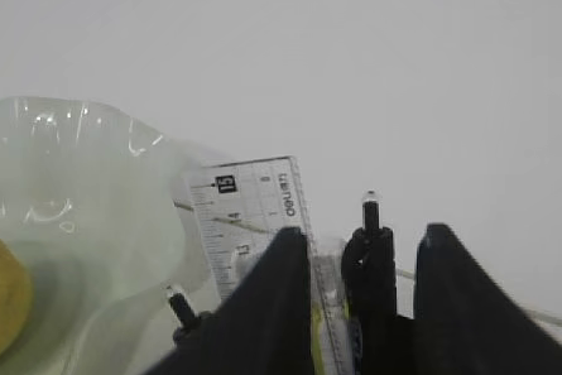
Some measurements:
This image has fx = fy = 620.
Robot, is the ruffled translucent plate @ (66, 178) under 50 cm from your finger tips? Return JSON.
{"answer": true}
